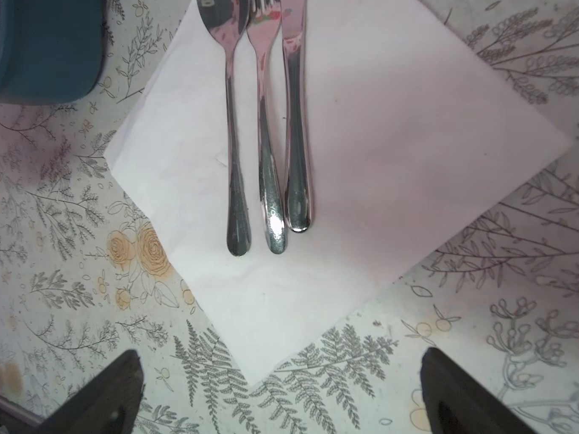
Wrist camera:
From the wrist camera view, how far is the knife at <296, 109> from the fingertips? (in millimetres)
About 115 mm.

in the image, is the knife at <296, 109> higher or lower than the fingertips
In the image, the knife at <296, 109> appears higher than the fingertips.

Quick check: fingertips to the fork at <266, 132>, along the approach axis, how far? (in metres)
The fork at <266, 132>: 0.101 m.

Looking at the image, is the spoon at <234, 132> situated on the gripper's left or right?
Left, no doubt.

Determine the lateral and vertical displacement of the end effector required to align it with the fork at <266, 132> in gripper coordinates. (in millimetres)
To center the fork at <266, 132> on the tool axis, the gripper moves 7 mm to the left and 48 mm up.

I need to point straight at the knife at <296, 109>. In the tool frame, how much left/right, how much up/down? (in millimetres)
Move the gripper 10 mm to the right and 61 mm up.

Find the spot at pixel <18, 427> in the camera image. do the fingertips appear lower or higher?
In the camera image, the fingertips appear higher than the spot at pixel <18, 427>.

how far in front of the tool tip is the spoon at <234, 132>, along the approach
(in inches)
4.4 in along the approach axis.

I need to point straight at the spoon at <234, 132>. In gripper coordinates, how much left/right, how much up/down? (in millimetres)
The sideways and vertical offset from the gripper's axis to the spoon at <234, 132> is 27 mm to the left and 46 mm up.

